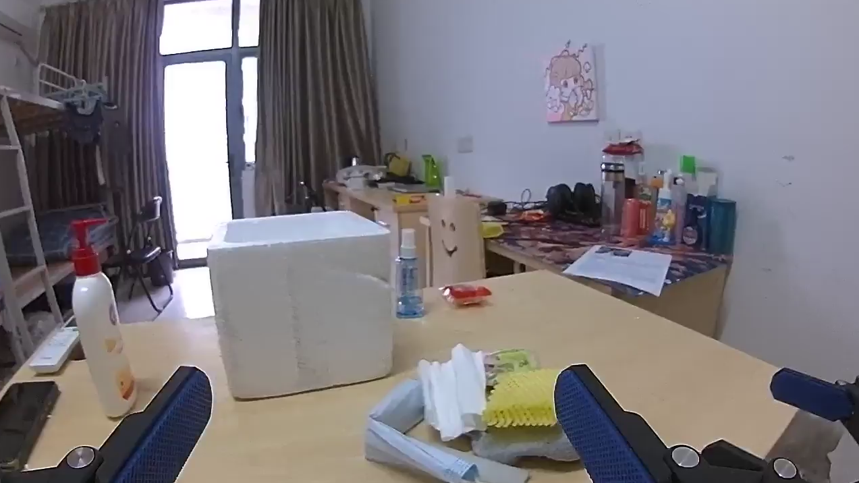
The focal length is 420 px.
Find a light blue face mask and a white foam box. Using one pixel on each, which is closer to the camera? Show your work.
Light blue face mask: pixel (399, 412), depth ≈ 31.8 cm
White foam box: pixel (301, 287), depth ≈ 37.9 cm
Comparison: 31.8 < 37.9
Closer: light blue face mask
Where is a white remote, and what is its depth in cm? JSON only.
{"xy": [54, 351], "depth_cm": 41.7}
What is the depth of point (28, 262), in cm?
210.7
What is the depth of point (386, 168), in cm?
311.9
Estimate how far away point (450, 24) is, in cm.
223.4
